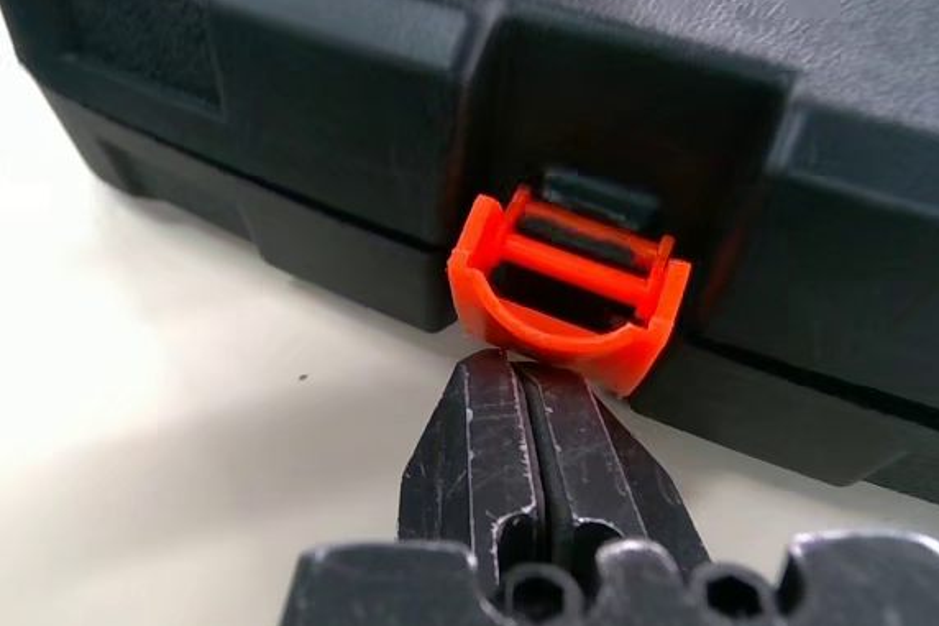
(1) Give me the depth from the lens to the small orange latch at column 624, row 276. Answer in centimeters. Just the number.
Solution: 8
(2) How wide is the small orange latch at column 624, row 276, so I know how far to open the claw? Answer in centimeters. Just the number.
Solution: 3
